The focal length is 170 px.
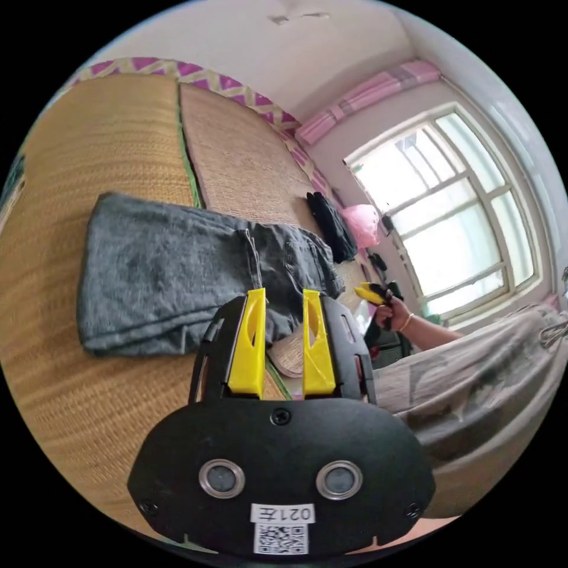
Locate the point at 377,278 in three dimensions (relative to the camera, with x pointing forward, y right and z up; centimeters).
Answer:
(148.3, 89.5, 9.5)

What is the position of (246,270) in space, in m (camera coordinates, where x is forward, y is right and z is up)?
(0.385, -0.091, 0.044)

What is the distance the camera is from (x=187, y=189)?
13.88 inches

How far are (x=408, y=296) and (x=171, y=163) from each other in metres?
2.235

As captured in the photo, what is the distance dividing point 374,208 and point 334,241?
756 mm

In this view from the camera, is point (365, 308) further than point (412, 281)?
No

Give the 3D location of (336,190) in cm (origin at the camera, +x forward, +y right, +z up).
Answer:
(169.4, 59.6, 114.3)

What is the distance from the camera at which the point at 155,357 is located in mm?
204

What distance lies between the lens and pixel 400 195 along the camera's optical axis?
1440mm

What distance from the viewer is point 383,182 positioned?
4.912 feet

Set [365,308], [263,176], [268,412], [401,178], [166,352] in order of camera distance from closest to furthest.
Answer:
[268,412] → [166,352] → [263,176] → [365,308] → [401,178]

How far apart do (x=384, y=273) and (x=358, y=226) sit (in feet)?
2.669

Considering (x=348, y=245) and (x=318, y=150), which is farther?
(x=318, y=150)

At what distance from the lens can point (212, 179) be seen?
0.436 m

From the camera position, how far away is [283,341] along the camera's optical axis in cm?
41.0

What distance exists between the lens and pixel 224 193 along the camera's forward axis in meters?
0.454

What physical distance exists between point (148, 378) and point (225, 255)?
28.6 cm

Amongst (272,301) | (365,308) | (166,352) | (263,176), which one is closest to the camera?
(166,352)

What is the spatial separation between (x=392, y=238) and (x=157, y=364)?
6.756 ft

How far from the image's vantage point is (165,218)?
0.277 m

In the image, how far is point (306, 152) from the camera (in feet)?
5.566

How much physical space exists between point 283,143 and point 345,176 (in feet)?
2.668
